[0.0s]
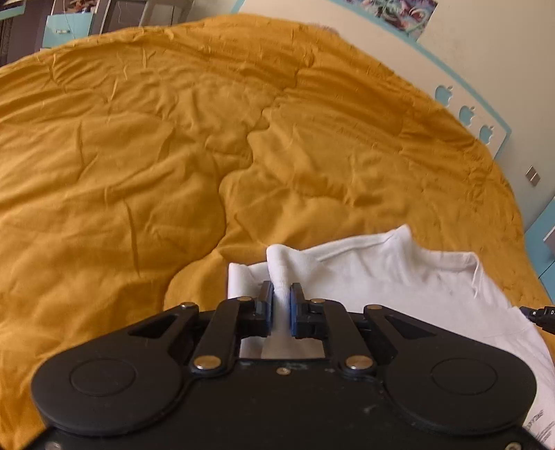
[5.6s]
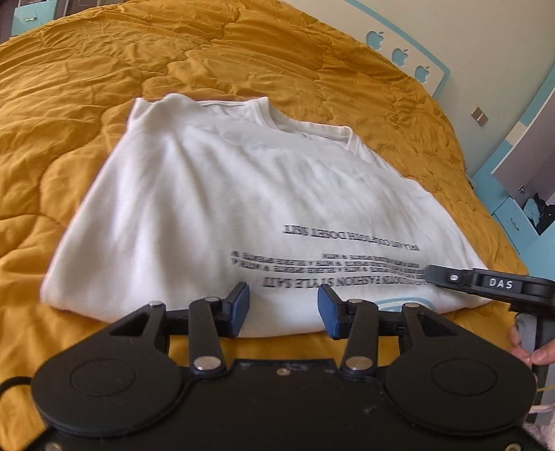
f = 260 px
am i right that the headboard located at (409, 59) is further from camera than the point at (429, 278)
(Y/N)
Y.
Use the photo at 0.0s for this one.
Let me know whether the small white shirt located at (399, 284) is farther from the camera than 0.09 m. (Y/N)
Y.
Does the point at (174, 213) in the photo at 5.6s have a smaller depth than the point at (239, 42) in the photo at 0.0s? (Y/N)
Y.
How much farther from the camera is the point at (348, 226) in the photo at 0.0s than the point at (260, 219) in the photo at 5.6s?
0.055 m.
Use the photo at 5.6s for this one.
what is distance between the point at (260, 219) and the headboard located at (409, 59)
About 1.412 m.
